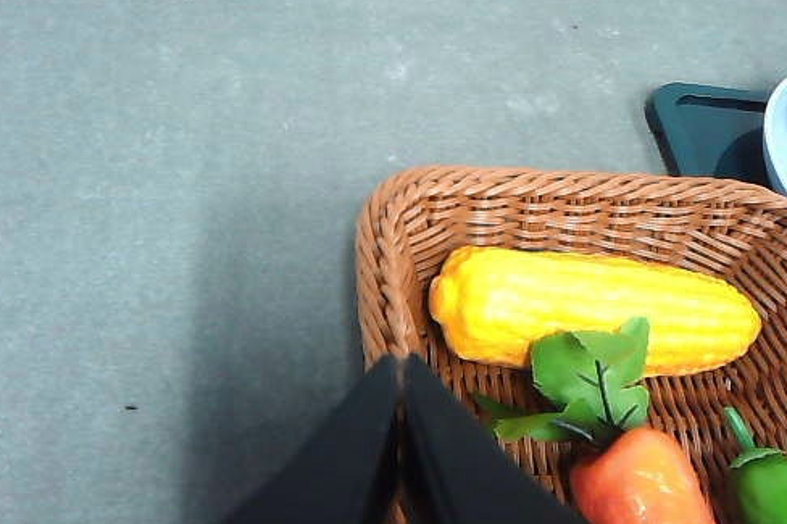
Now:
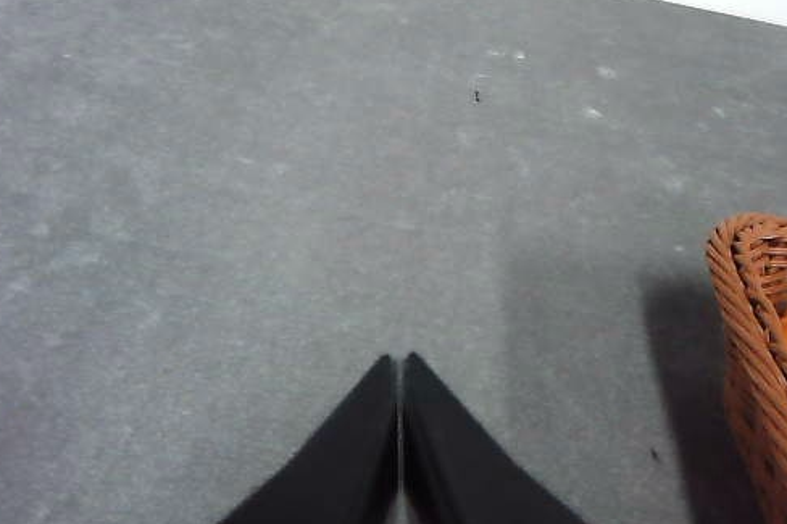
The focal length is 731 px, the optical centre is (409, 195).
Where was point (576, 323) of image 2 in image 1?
[273, 279]
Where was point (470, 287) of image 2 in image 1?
[160, 262]
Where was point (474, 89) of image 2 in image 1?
out of view
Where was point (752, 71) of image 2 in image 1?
out of view
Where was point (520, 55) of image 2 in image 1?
out of view
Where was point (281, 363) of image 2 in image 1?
out of view
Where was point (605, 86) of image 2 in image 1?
out of view
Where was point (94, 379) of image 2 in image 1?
out of view
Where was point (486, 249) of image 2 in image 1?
[182, 205]
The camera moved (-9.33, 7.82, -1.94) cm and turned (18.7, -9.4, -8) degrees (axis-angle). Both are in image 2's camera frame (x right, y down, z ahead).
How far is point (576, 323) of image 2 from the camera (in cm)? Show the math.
Same point in image 1: (273, 279)
Lens distortion: small
Without the rotation = (273, 279) rotated by (-18.7, 9.4, 8) degrees = (360, 522)
Parallax in x = 360 - 576 = -216 px
Pixels from centre = 360 - 409 = -49 px
Depth = (focal length × move right - pixels from centre × move ahead) / parallax = (731 × (-9.33) - (-49) × (-1.94)) / (-216) = (-6820.23 - 95.06) / (-216) = -6915.29 / (-216) = 32.0 cm
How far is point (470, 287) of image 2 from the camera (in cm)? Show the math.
Same point in image 1: (160, 262)
Lens distortion: small
Without the rotation = (160, 262) rotated by (-18.7, 9.4, 8) degrees = (250, 480)
Parallax in x = 250 - 470 = -220 px
Pixels from centre = 250 - 409 = -159 px
Depth = (focal length × move right - pixels from centre × move ahead) / parallax = (731 × (-9.33) - (-159) × (-1.94)) / (-220) = (-6820.23 - 308.46) / (-220) = -7128.69 / (-220) = 32.4 cm
